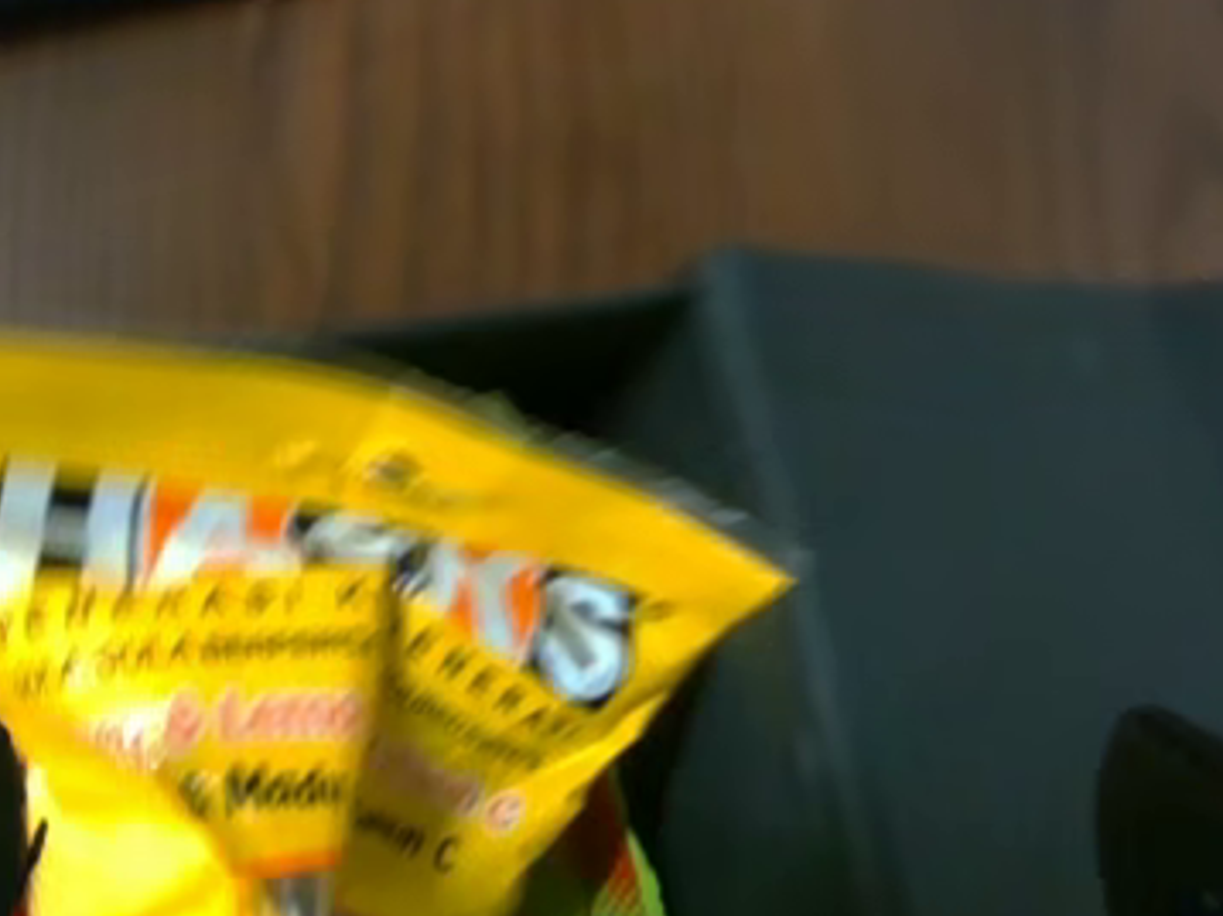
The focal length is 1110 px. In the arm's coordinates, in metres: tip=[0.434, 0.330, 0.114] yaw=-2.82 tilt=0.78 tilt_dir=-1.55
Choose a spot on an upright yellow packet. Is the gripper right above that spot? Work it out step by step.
Upright yellow packet: pixel (281, 678)
Going straight down, the gripper lands at: (409, 777)
Offset right in the image ≈ -0.019 m
Offset up in the image ≈ 0.013 m
Image right, in the arm's axes = (cos(yaw), sin(yaw)) = (cos(-2.82), sin(-2.82)) = (-0.949, -0.316)
Image up, in the arm's axes = (-sin(yaw), cos(yaw)) = (0.316, -0.949)
Move = offset right × image right + offset up × image up = -0.019 × (-0.949, -0.316) + 0.013 × (0.316, -0.949) = (0.022, -0.006) m
Target = tip + move = (0.434, 0.330) + (0.022, -0.006) = (0.456, 0.324) m
Distance to move = √(0.022² + (-0.006)²) = 0.023 m
Lined up (within 0.02 m)? 0.023 ≥ 0.02, so no
